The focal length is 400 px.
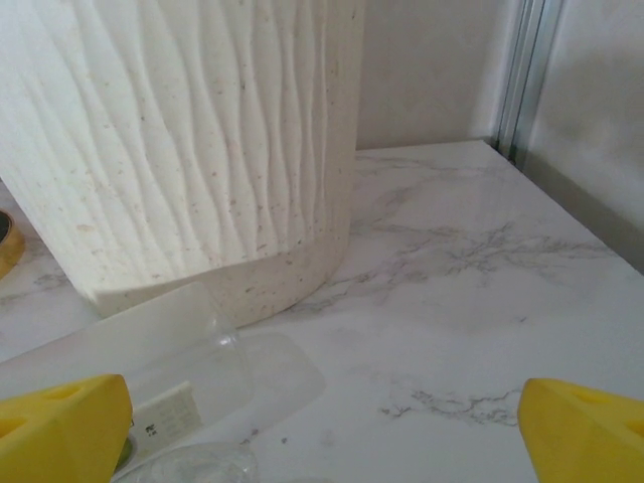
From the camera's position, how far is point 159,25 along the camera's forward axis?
0.142 meters

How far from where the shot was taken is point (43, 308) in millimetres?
276

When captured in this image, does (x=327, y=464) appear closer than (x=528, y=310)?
Yes

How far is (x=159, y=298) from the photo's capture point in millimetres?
191

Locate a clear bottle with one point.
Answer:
(243, 377)

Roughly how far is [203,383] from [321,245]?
0.372 feet

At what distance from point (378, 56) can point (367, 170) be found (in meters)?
0.128

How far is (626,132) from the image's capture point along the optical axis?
0.332m

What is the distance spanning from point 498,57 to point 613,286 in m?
0.307

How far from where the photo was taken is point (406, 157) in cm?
45.6

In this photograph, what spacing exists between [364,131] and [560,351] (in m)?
0.339

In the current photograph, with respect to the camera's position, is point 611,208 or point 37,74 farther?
point 611,208

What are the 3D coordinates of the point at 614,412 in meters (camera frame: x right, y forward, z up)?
(0.054, 0.072, -0.031)

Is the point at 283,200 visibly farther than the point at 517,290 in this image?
No

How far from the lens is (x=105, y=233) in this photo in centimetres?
19.8

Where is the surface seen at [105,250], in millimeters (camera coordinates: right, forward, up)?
(-113, 205, -3)

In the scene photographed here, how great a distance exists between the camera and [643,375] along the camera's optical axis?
211mm

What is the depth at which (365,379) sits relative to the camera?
0.217 metres
